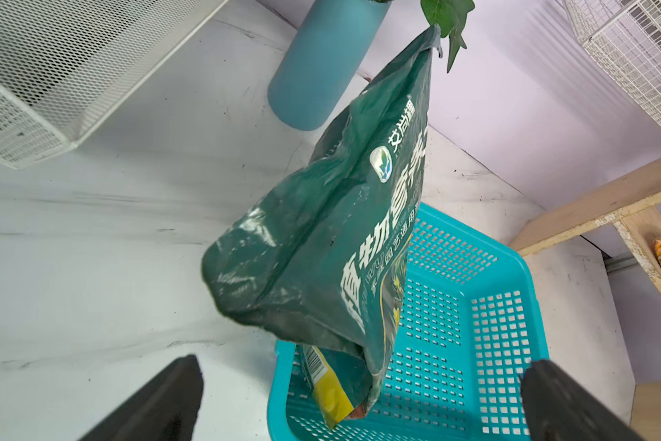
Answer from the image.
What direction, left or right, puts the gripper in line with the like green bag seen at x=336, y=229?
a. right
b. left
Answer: b. left
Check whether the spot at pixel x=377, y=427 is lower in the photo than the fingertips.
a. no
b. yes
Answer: b. yes
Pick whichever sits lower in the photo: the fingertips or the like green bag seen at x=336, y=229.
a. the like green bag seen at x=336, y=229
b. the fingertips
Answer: b. the fingertips
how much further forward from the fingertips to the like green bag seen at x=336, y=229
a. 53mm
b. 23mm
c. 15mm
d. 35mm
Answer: a. 53mm
